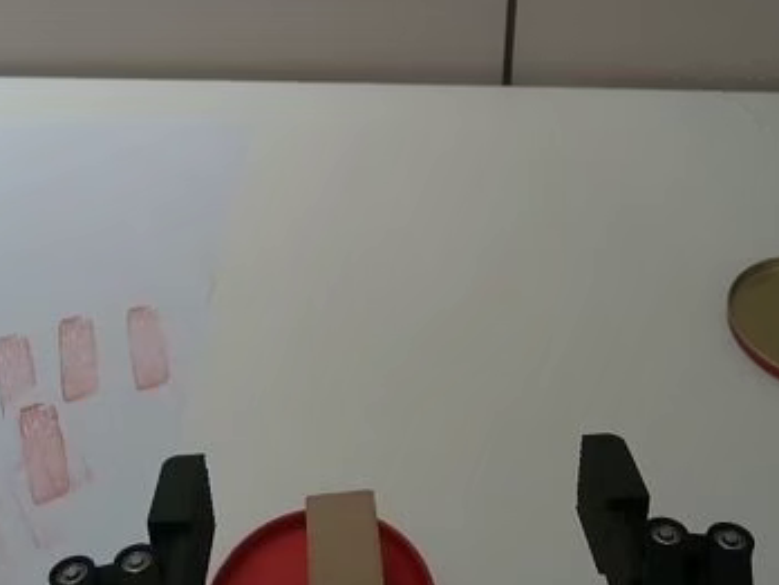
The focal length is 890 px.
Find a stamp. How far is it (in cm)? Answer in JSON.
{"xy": [341, 570], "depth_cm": 21.8}
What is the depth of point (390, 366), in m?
0.321
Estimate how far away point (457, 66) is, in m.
0.454
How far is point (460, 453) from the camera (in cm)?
29.2
